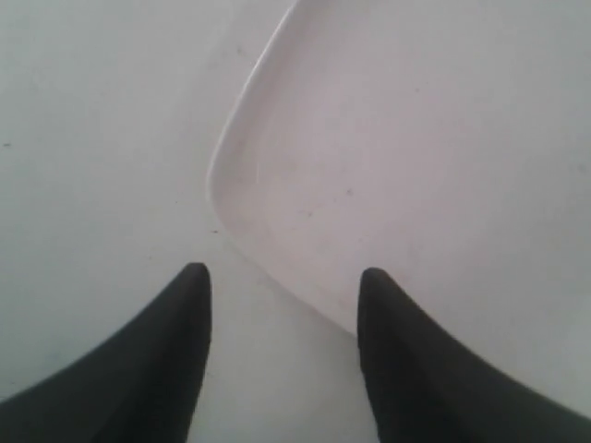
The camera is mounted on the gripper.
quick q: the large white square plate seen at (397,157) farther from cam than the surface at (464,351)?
yes
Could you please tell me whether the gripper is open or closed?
The gripper is open.
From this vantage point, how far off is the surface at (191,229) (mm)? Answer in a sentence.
From the viewpoint of this photo, the surface at (191,229) is 220 millimeters away.
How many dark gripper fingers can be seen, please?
Two fingers.
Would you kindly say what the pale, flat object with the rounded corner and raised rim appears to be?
It appears to be a shallow plate or tray.
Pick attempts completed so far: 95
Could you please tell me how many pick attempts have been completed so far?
95 pick attempts
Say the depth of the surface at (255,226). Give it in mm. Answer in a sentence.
Measured from the camera, the surface at (255,226) is 224 millimeters away.
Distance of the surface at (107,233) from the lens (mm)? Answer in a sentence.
The estimated depth of the surface at (107,233) from the camera is 215 millimeters.
